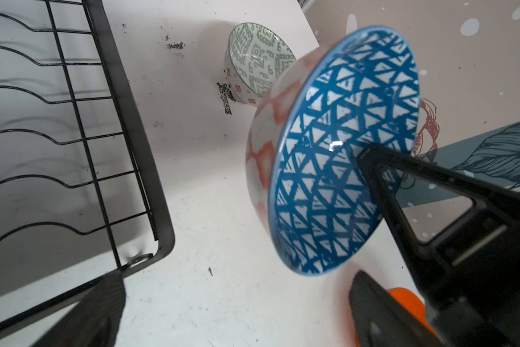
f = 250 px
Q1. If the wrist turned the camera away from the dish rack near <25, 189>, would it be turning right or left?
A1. right

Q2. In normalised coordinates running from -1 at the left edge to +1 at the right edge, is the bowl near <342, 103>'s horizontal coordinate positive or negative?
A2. positive

